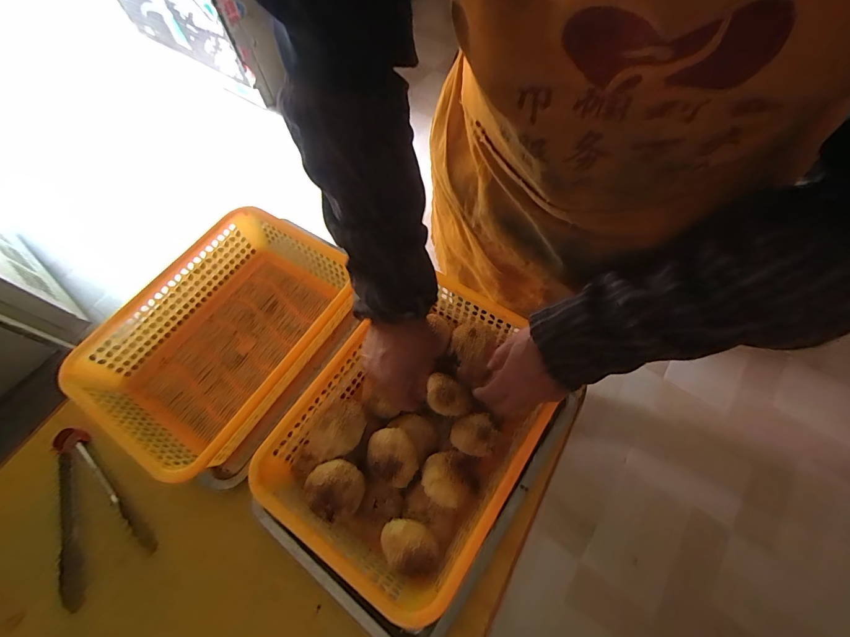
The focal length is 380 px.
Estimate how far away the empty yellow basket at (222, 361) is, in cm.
55.6
